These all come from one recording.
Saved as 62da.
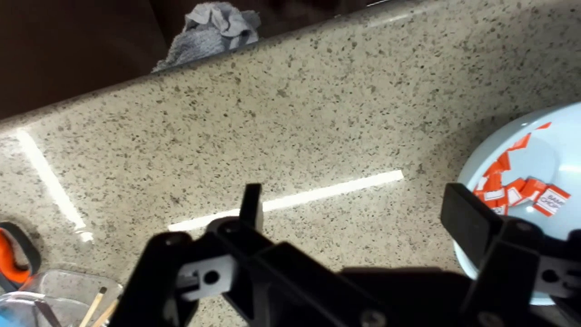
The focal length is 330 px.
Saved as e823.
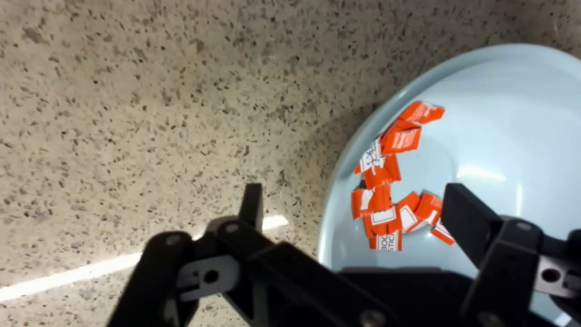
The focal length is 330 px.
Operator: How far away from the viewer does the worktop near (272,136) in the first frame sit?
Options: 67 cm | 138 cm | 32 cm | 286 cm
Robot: 32 cm
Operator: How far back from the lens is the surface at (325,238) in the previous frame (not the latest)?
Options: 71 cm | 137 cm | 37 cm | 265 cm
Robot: 37 cm
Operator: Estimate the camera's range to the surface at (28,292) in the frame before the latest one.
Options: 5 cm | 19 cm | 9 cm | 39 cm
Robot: 39 cm
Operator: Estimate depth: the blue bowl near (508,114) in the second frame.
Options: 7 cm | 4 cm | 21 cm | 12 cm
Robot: 21 cm
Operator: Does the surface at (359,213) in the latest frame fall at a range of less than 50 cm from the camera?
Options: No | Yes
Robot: Yes
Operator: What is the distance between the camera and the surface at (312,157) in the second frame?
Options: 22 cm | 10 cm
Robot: 22 cm
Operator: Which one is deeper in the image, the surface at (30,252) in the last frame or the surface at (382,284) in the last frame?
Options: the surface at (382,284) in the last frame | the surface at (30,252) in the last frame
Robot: the surface at (30,252) in the last frame
